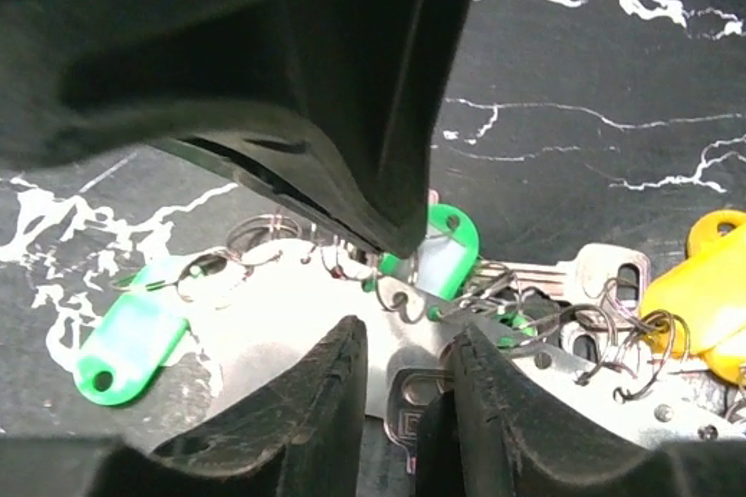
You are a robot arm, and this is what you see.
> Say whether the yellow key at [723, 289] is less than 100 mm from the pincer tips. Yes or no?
Yes
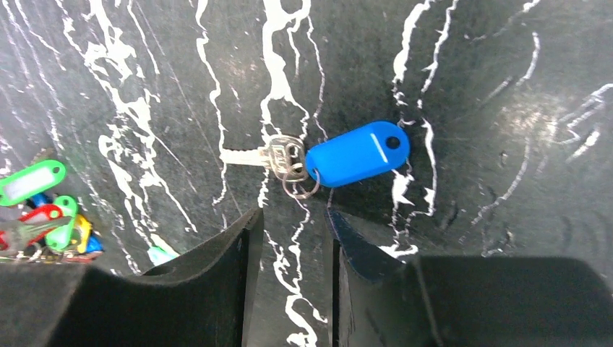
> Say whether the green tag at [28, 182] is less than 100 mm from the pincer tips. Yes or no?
No
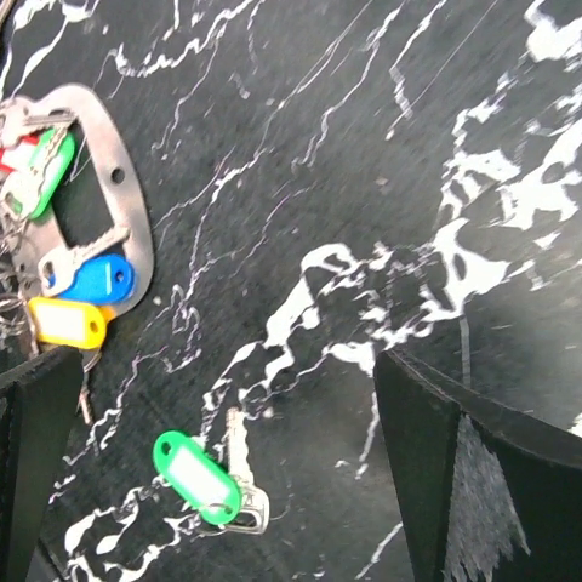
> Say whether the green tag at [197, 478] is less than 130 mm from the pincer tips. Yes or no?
Yes
